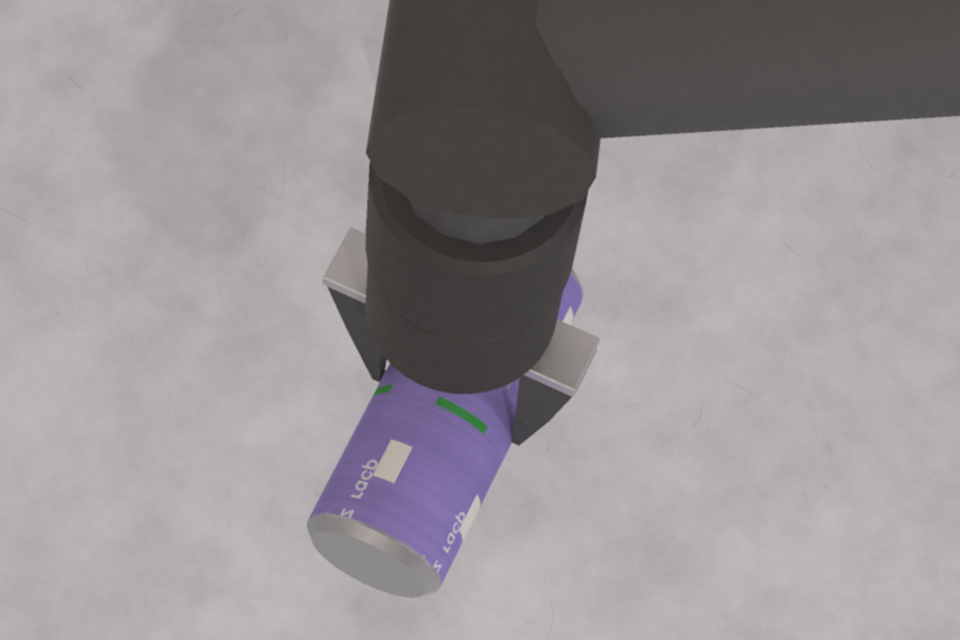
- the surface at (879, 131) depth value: 1415 mm
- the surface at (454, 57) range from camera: 743 mm
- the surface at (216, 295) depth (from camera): 1379 mm
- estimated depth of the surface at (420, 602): 1310 mm
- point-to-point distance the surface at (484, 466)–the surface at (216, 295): 411 mm
